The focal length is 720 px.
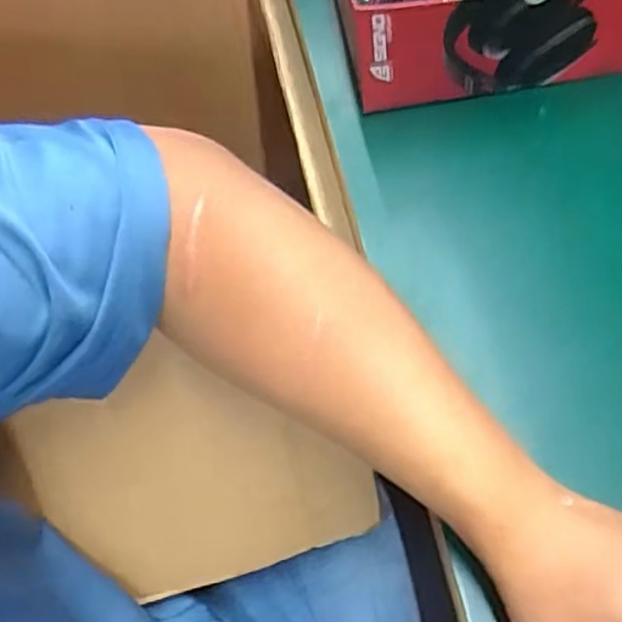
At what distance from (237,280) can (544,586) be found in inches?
7.48

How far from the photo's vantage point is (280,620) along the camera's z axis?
1.634ft

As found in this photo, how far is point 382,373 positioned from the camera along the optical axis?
330mm

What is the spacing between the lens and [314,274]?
1.080 feet

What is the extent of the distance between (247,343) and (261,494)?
14.8 cm

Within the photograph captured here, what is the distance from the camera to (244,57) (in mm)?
656

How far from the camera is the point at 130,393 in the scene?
41.2cm

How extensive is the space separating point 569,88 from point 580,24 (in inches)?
2.23

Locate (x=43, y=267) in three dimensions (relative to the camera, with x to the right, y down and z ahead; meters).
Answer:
(-0.100, -0.017, 0.294)

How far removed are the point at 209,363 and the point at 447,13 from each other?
268 mm

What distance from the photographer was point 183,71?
0.68 m

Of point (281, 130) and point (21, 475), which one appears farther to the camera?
point (281, 130)

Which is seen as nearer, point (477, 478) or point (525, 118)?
point (477, 478)

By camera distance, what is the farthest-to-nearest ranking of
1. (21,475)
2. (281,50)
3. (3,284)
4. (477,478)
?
1. (281,50)
2. (21,475)
3. (477,478)
4. (3,284)

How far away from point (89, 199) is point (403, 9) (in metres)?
0.24

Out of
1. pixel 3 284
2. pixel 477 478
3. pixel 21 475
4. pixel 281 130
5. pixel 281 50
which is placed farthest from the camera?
pixel 281 130

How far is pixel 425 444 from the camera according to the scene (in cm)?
33.0

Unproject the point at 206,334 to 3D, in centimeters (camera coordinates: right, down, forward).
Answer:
(-4.7, 1.1, 34.5)

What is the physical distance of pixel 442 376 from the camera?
1.120 feet

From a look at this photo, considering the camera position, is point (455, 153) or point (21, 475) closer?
point (21, 475)

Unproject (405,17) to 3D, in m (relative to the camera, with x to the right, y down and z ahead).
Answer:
(0.061, -0.186, 0.447)

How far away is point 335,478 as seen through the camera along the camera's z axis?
45.8 centimetres
